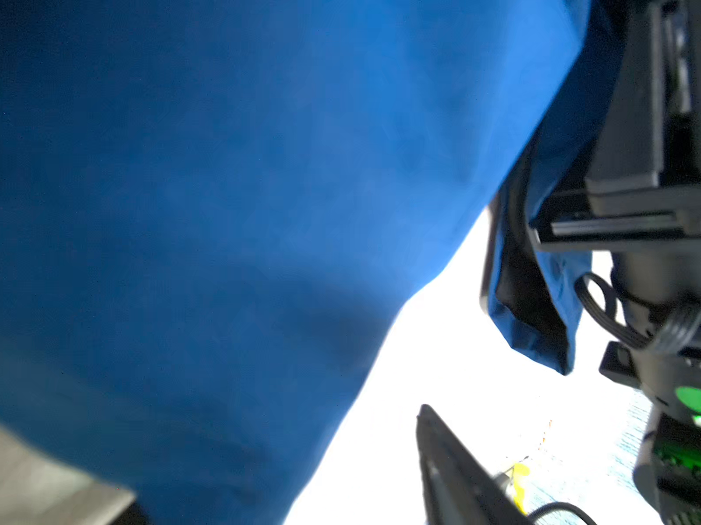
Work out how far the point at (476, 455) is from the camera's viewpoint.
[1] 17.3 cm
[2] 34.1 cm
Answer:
[2]
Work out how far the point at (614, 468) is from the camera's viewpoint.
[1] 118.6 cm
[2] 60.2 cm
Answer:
[2]
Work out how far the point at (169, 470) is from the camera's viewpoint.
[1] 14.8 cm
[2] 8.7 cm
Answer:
[2]
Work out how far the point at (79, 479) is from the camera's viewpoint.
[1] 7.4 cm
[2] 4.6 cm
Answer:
[1]
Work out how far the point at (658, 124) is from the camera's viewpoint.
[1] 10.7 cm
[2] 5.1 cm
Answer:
[1]
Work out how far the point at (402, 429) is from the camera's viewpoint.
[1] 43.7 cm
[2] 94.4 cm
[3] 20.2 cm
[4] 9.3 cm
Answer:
[3]
